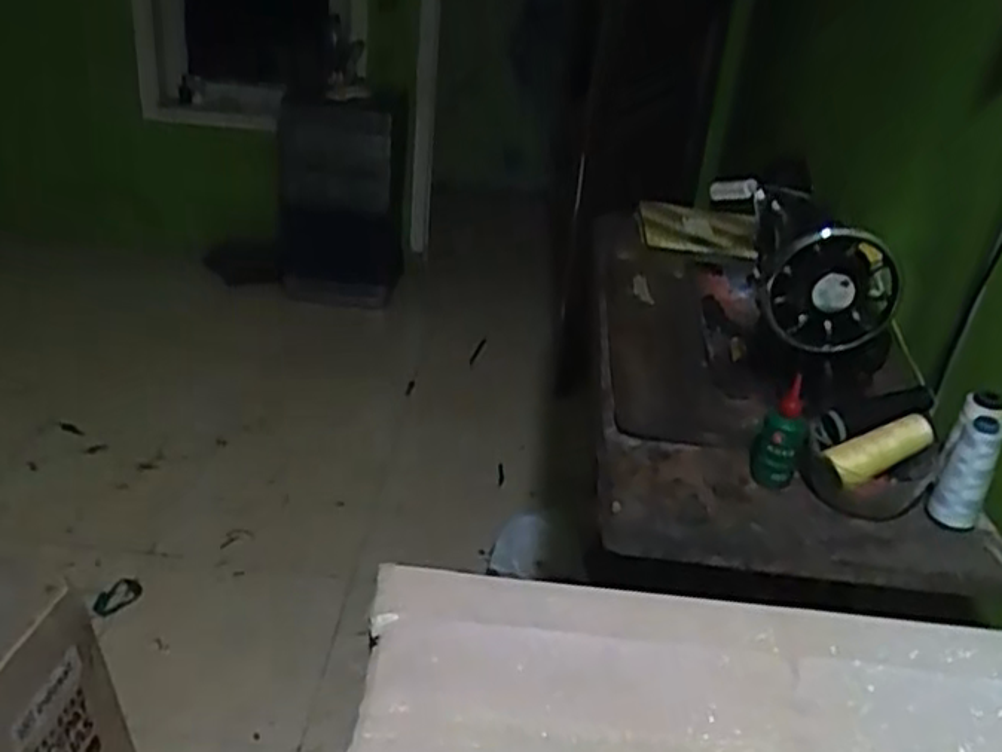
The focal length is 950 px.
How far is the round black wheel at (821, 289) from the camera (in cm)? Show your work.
Opposite edges: (761, 289), (900, 289)
Actual span ≈ 14.3 cm
Span in the image = 900 − 761 = 139 px
Depth = focal length × actual span ÷ span in the image = 950 × 14.3 ÷ 139 = 97.7 cm
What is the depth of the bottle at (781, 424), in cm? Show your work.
Opposite edges: (796, 373), (768, 488)
Actual span ≈ 11.7 cm
Span in the image = √((796 − 768)² + (488 − 373)²) = 118 px
Depth = focal length × actual span ÷ span in the image = 950 × 11.7 ÷ 118 = 94.2 cm
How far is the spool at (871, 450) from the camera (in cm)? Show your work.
Opposite edges: (835, 470), (932, 428)
Actual span ≈ 10.3 cm
Span in the image = √((932 − 835)² + (470 − 428)²) = 106 px
Depth = focal length × actual span ÷ span in the image = 950 × 10.3 ÷ 106 = 92.3 cm
